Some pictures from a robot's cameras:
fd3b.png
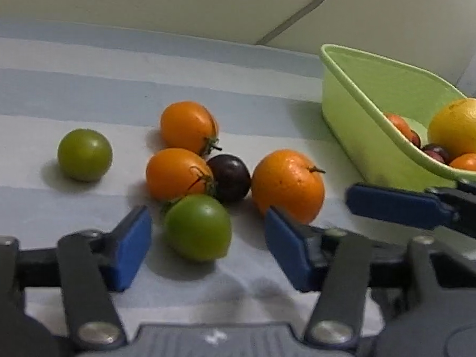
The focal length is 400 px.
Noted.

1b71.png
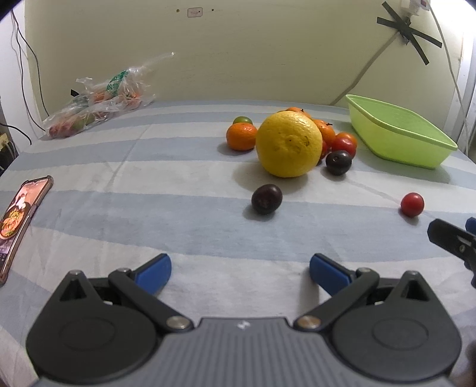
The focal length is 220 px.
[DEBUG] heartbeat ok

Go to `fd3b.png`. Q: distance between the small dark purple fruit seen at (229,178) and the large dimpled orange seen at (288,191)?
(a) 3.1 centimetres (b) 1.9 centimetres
(a)
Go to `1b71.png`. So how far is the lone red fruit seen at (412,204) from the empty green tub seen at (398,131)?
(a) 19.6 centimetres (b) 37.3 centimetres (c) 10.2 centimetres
(c)
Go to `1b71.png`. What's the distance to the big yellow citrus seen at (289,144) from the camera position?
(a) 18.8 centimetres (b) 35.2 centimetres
(a)
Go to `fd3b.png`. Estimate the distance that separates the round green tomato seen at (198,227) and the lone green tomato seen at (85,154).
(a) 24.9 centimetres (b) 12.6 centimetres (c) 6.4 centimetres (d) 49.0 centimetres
(c)
